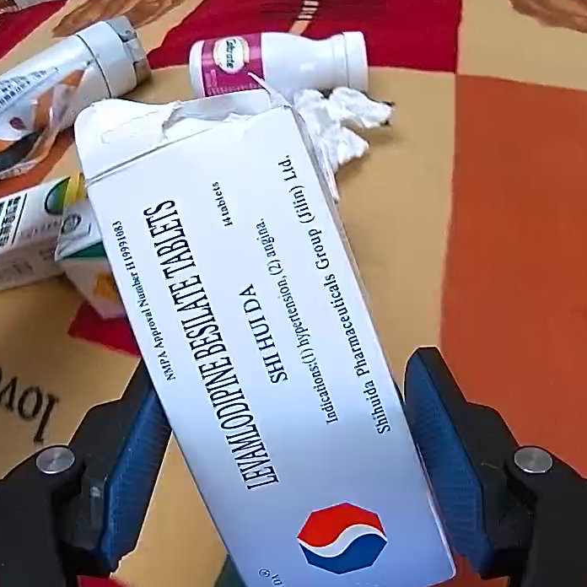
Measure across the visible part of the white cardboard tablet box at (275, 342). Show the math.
True size ≈ 4.5 cm
Edge pixels: (153, 383), (369, 311)
Apparent size = √((369 - 153)² + (383 - 311)²) = 228 px
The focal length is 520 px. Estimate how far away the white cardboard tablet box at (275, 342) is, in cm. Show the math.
Depth = focal length × true size / apparent size = 520 × 4.5 / 228 = 10.3 cm
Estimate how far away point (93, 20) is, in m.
0.544
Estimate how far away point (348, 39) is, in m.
0.303
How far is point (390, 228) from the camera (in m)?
0.241
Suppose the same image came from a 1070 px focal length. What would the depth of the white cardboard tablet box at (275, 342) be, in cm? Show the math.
Depth = focal length × true size / apparent size = 1070 × 4.5 / 228 = 21.1 cm
